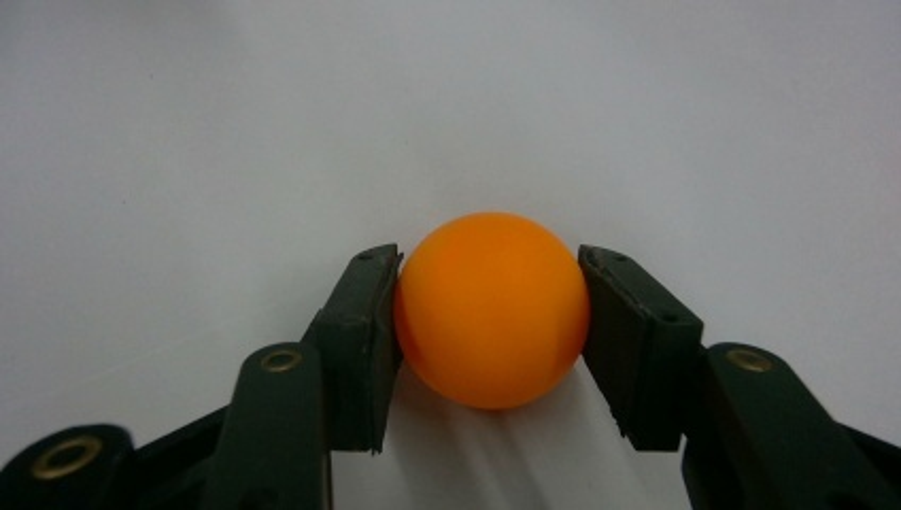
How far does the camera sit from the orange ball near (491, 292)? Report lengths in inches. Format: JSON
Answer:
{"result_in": 2.7}
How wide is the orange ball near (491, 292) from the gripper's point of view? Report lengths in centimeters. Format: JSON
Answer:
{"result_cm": 3.2}
